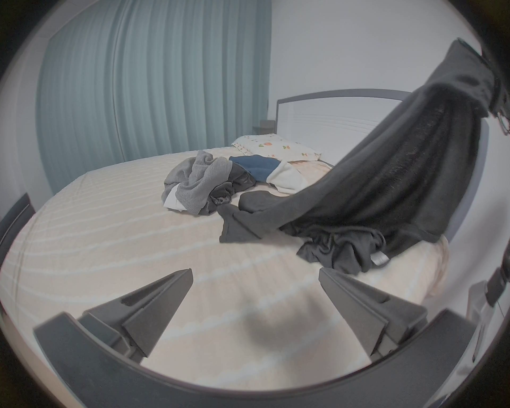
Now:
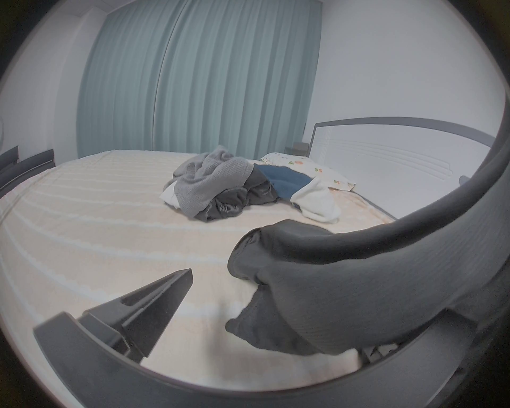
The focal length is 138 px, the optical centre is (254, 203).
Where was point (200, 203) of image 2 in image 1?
[200, 202]
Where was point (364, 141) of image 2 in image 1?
[323, 114]
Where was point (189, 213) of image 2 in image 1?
[195, 212]
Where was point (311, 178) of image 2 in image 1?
[279, 161]
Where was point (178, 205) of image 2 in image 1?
[183, 208]
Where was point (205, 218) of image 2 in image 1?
[207, 212]
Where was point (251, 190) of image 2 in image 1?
[234, 181]
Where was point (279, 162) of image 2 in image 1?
[250, 146]
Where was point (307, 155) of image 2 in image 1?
[275, 132]
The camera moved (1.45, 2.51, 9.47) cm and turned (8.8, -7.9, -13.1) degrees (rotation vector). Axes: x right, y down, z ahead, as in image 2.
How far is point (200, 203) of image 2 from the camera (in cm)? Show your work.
In image 1: (200, 202)
Lens distortion: small
Without the rotation = (200, 202) rotated by (-8.8, 7.9, 13.1) degrees = (220, 213)
Parallax in x = 220 - 200 = 20 px
Pixels from centre = 220 - 254 = -34 px
Depth = (focal length * move right - pixels from centre * move ahead) / parallax = (138 * 1.45 - (-34) * 9.47) / 20 = (200.1 - (-321.98)) / 20 = 522.08 / 20 = 26.1 cm
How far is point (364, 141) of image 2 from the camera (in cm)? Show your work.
In image 1: (323, 114)
Lens distortion: too large to triangulate
Estimated depth ≈ 58.4 cm
